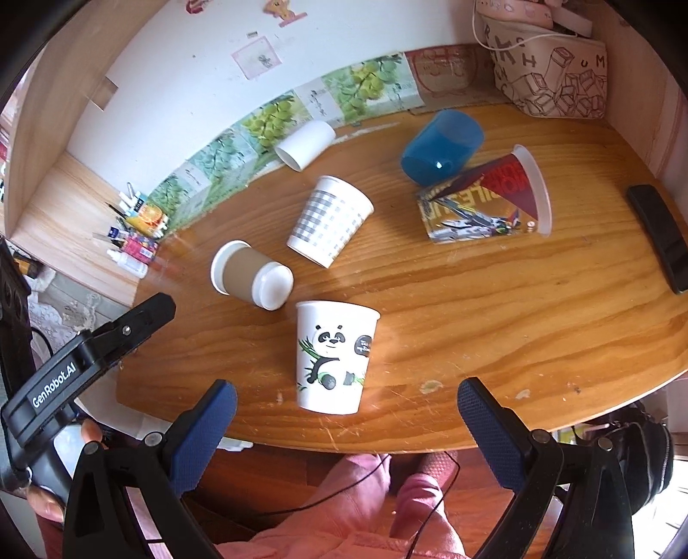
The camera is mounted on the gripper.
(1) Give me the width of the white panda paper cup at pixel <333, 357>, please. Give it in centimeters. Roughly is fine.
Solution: 6
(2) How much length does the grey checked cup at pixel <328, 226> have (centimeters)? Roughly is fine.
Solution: 9
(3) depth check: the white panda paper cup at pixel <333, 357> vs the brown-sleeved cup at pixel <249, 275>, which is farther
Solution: brown-sleeved cup
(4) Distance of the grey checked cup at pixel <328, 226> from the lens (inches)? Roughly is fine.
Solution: 10
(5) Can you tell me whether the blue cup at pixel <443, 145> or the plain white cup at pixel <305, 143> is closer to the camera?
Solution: blue cup
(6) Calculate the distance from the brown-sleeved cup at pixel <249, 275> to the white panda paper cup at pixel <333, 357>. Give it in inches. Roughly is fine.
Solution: 6
